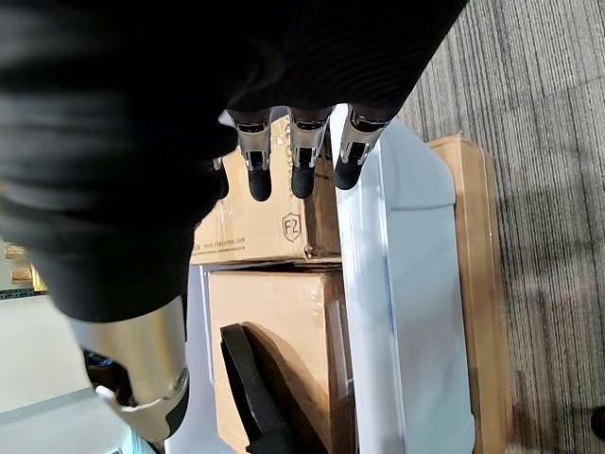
Of the two, the spot at pixel [364, 344] and the spot at pixel [368, 150], the one nearest the camera is the spot at pixel [368, 150].
Of the two, the spot at pixel [589, 301] and the spot at pixel [414, 207], the one nearest the camera is the spot at pixel [414, 207].
Of the two, the spot at pixel [180, 335] and the spot at pixel [309, 243], the one nearest the camera is the spot at pixel [180, 335].
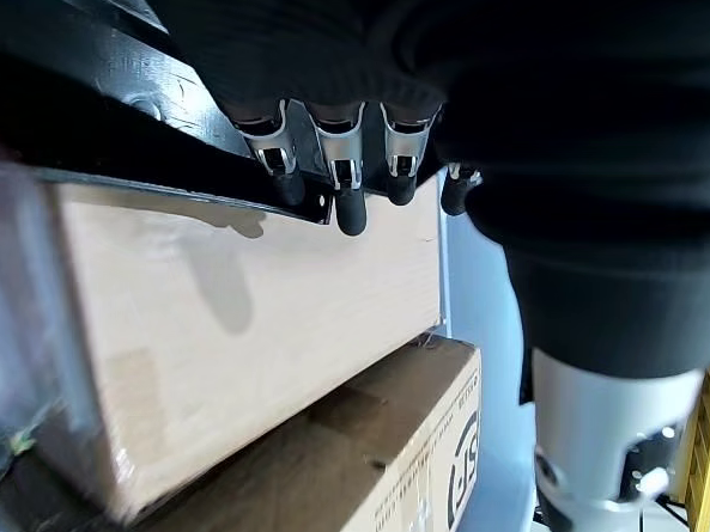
Of the two, the spot at pixel [12, 309] and the spot at pixel [556, 462], the one nearest the camera is the spot at pixel [556, 462].
Of the two, the spot at pixel [266, 101] and the spot at pixel [59, 57], the one nearest the camera is the spot at pixel [266, 101].
Of the two, the spot at pixel [662, 50] and the spot at pixel [630, 462], the one nearest the camera is the spot at pixel [662, 50].
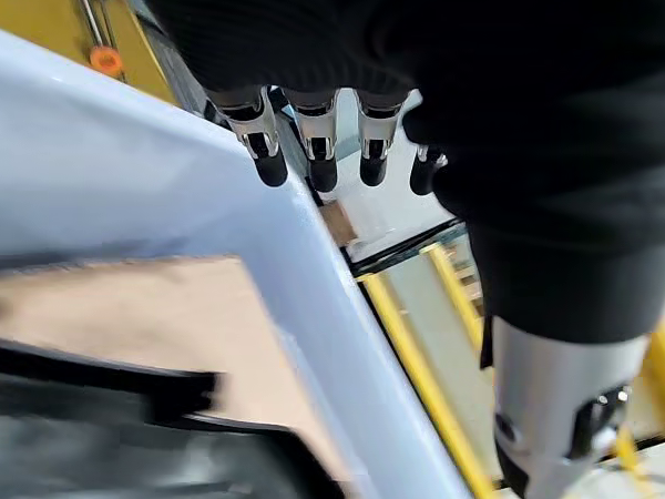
Of the two, the spot at pixel [43, 141] and the spot at pixel [616, 394], the one nearest the camera is the spot at pixel [616, 394].
Of the two, the spot at pixel [74, 471] and the spot at pixel [549, 256], the one nearest the camera is the spot at pixel [549, 256].
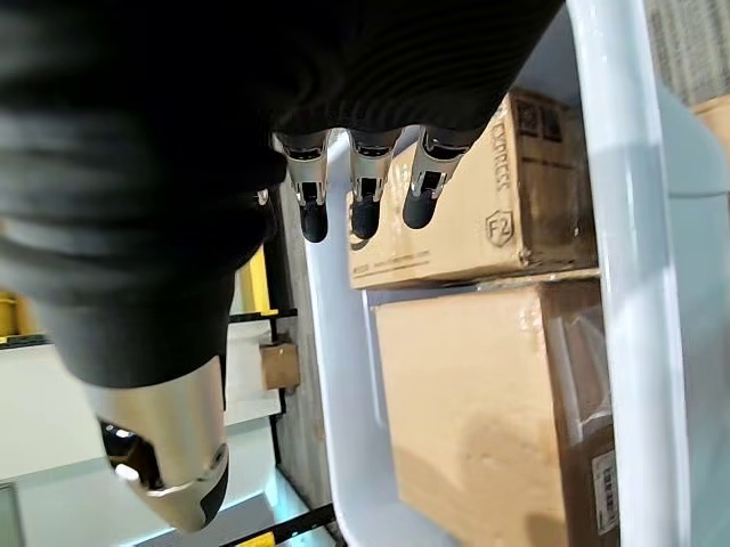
Of the two, the spot at pixel [407, 521] and the spot at pixel [463, 495], the one nearest the camera is the spot at pixel [463, 495].
Of the two, the spot at pixel [686, 83] and the spot at pixel [472, 484], the one nearest the camera is the spot at pixel [472, 484].
